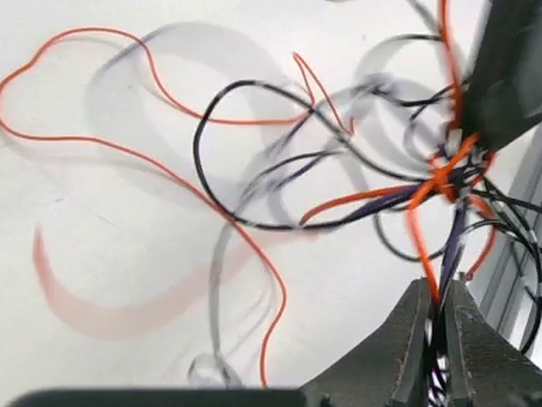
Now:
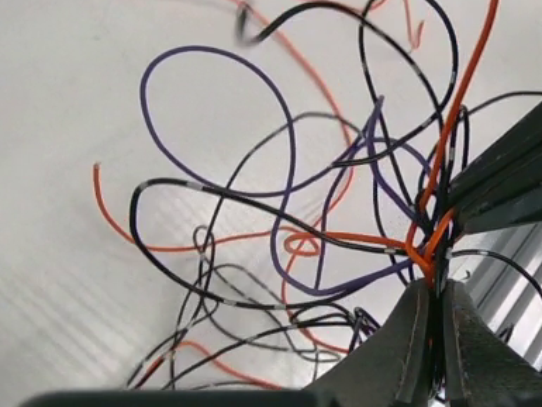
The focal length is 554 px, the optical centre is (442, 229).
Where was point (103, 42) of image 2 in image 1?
[66, 201]
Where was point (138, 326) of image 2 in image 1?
out of view
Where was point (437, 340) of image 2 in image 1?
on the gripper
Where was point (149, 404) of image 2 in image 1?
on the gripper
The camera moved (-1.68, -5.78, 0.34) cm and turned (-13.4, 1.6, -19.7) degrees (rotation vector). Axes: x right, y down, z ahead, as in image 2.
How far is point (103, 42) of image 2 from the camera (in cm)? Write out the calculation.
In image 1: (66, 201)
Lens distortion: small
Corrected for the turn = (66, 201) rotated by (13.4, -1.6, 19.7) degrees = (74, -75)
Shift in y = -75 - 42 = -117 px
Pixels from centre = -75 - 229 = -304 px
Depth = (focal length × move down - pixels from centre × move ahead) / shift = (554 × (-5.78) - (-304) × 0.34) / (-117) = (-3202.12 - (-103.36)) / (-117) = -3098.76 / (-117) = 26.5 cm
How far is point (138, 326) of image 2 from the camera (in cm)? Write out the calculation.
In image 1: out of view, so can't triangulate
Estimated depth ≈ 25.1 cm
